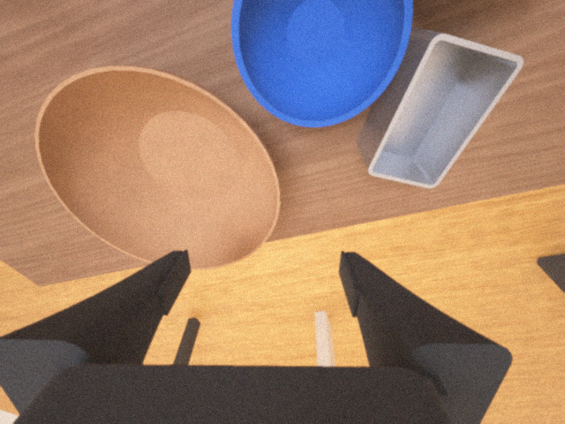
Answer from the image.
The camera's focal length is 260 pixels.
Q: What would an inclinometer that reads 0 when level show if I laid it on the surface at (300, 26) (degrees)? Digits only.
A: 0
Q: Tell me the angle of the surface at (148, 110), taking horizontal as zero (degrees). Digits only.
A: 40
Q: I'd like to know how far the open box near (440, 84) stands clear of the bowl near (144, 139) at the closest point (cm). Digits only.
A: 6.1
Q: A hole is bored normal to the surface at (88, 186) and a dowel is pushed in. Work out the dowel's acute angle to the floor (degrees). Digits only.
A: 29
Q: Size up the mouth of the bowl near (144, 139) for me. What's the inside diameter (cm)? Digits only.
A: 15.4
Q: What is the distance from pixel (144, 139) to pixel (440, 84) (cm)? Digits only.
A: 22.4
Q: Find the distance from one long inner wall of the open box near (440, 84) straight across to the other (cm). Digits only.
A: 4.6
